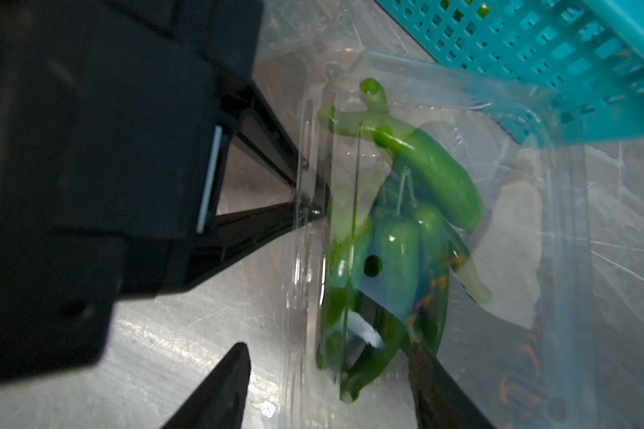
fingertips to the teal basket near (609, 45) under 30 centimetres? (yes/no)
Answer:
yes
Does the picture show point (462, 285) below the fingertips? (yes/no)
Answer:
no
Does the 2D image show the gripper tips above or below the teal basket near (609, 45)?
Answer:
below
